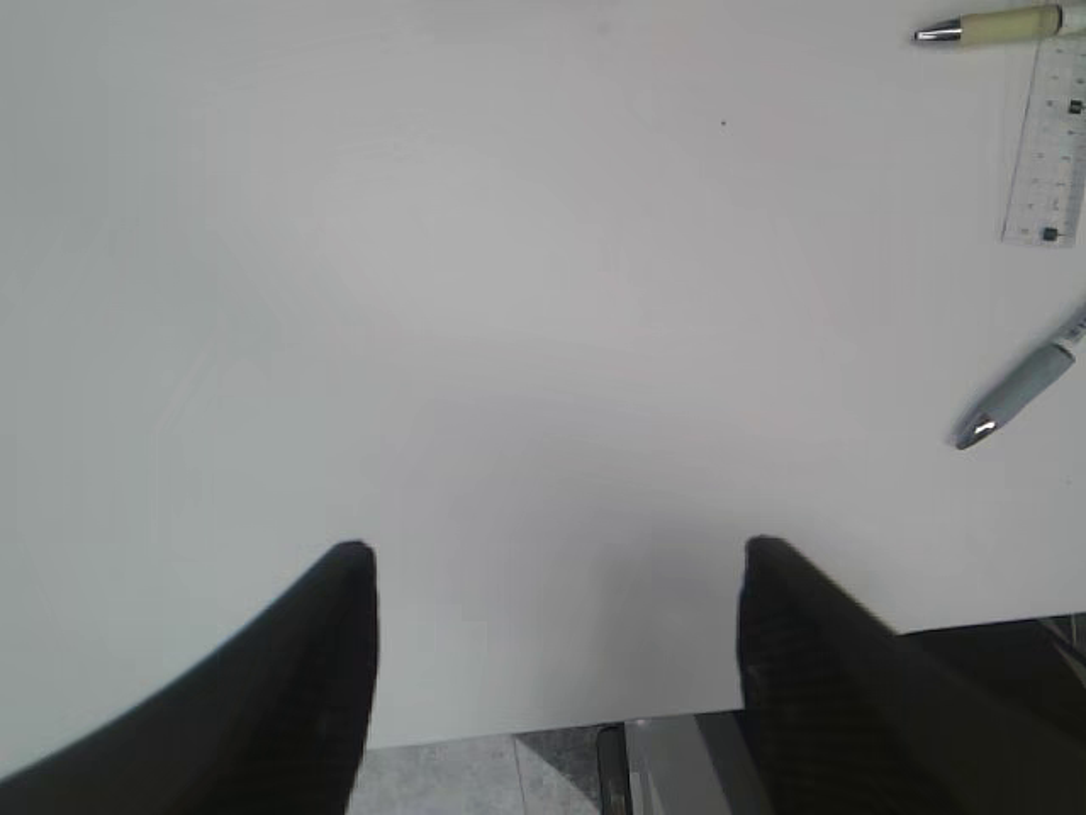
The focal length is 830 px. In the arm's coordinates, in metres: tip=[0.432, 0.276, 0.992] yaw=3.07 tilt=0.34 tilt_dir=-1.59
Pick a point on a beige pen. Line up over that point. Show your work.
Beige pen: pixel (974, 34)
Where the gripper would land: (561, 442)
Gap right in the picture ≈ 0.162 m
Gap up in the picture ≈ 0.165 m
Picture right, in the arm's axes = (cos(yaw), sin(yaw)) = (cos(3.07), sin(3.07)) = (-0.997, 0.072)
Picture up, in the arm's axes = (-sin(yaw), cos(yaw)) = (-0.072, -0.997)
Move = gap right * picture right + gap up * picture up = 0.162 * (-0.997, 0.072) + 0.165 * (-0.072, -0.997) = (-0.173, -0.153) m
Goal = tip + move = (0.432, 0.276) + (-0.173, -0.153) = (0.259, 0.123) m
Distance to move = sqrt((-0.173)^2 + (-0.153)^2) = 0.231 m
Lined up before moving (within 0.02 m)? 0.231 >= 0.02, so no
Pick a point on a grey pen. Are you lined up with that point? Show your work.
Grey pen: pixel (1054, 357)
Where the gripper would land: (561, 442)
Gap right in the picture ≈ 0.196 m
Gap up in the picture ≈ 0.037 m
Picture right, in the arm's axes = (cos(yaw), sin(yaw)) = (cos(3.07), sin(3.07)) = (-0.997, 0.072)
Picture up, in the arm's axes = (-sin(yaw), cos(yaw)) = (-0.072, -0.997)
Move = gap right * picture right + gap up * picture up = 0.196 * (-0.997, 0.072) + 0.037 * (-0.072, -0.997) = (-0.198, -0.023) m
Goal = tip + move = (0.432, 0.276) + (-0.198, -0.023) = (0.234, 0.253) m
Distance to move = sqrt((-0.198)^2 + (-0.023)^2) = 0.199 m
Lined up (within 0.02 m)? 0.199 >= 0.02, so no
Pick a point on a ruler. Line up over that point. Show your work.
Ruler: pixel (1049, 170)
Where the gripper would land: (561, 442)
Gap right in the picture ≈ 0.196 m
Gap up in the picture ≈ 0.113 m
Picture right, in the arm's axes = (cos(yaw), sin(yaw)) = (cos(3.07), sin(3.07)) = (-0.997, 0.072)
Picture up, in the arm's axes = (-sin(yaw), cos(yaw)) = (-0.072, -0.997)
Move = gap right * picture right + gap up * picture up = 0.196 * (-0.997, 0.072) + 0.113 * (-0.072, -0.997) = (-0.204, -0.099) m
Goal = tip + move = (0.432, 0.276) + (-0.204, -0.099) = (0.228, 0.177) m
Distance to move = sqrt((-0.204)^2 + (-0.099)^2) = 0.227 m
Lined up before moving (within 0.02 m)? 0.227 >= 0.02, so no
